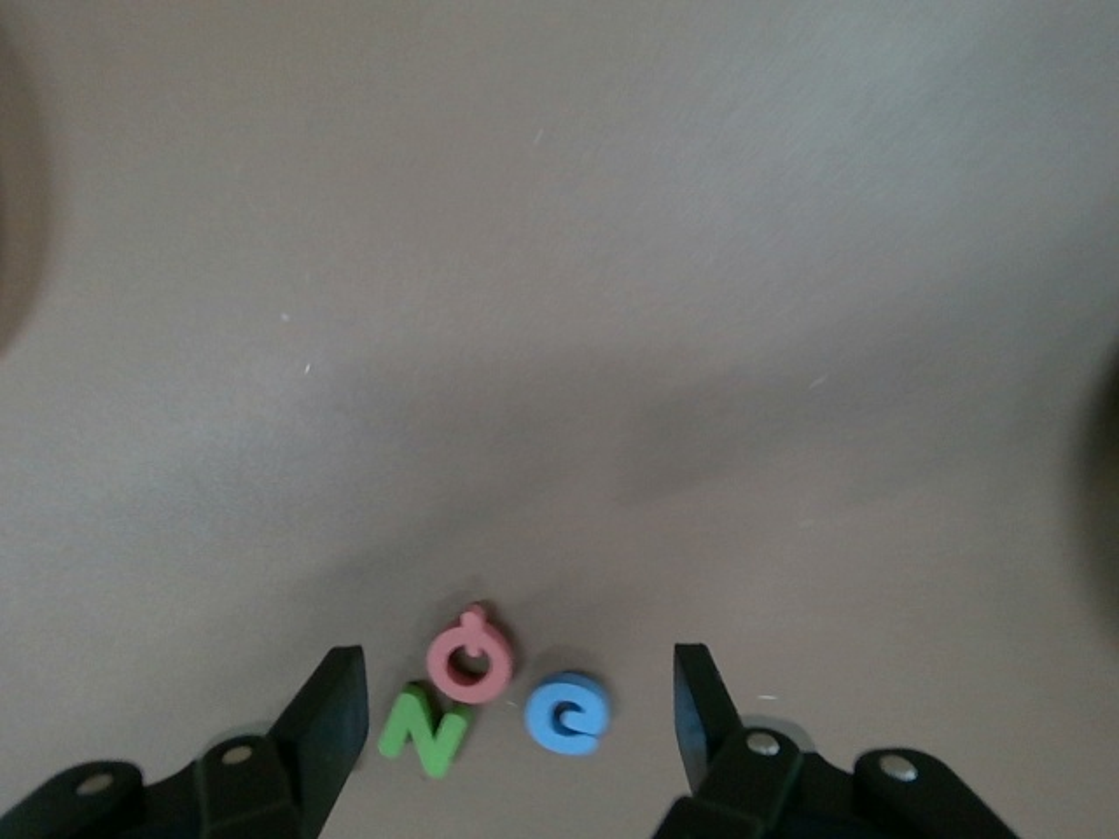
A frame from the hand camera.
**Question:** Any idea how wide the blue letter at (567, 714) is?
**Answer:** 0.033 meters.

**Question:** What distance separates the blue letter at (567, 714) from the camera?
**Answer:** 0.265 meters.

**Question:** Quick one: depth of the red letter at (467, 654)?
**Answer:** 0.270 meters.

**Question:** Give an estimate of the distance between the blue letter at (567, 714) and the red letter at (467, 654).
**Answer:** 0.046 meters.

